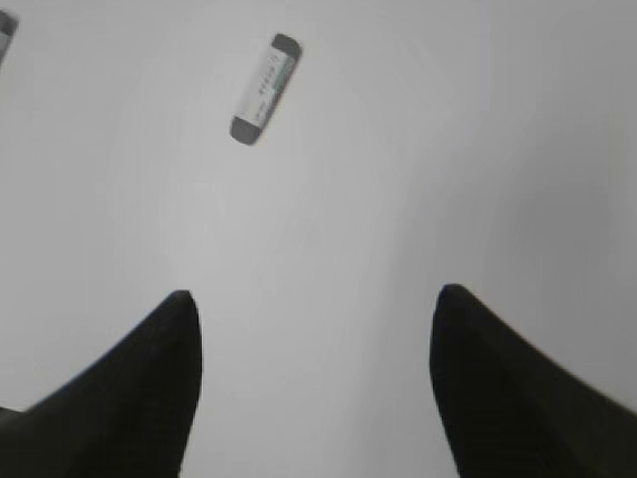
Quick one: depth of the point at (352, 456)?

33 cm or so.

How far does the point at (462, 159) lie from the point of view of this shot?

Depth: 31 cm.

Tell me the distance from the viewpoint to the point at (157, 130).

I'd estimate 32 cm.

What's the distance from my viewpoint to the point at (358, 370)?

Roughly 33 cm from the viewpoint.

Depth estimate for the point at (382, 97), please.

31 cm, roughly.

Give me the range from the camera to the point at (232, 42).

It's about 32 cm away.

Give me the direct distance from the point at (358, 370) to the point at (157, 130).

Approximately 18 cm.

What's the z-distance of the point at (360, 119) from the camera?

I'd estimate 31 cm.

